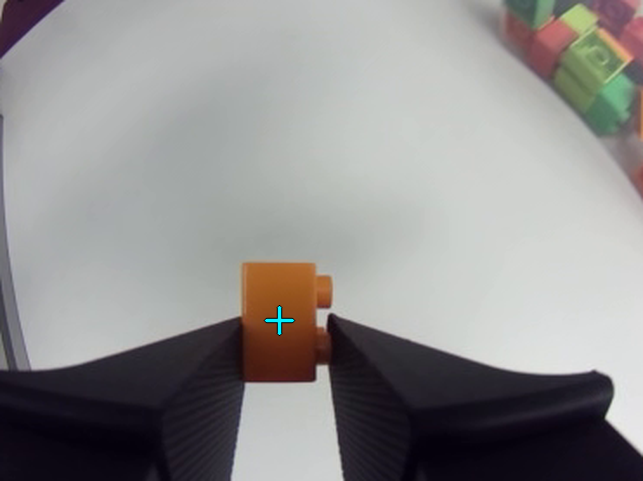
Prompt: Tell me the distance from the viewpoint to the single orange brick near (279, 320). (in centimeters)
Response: 10

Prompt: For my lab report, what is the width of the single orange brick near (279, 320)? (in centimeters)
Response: 2

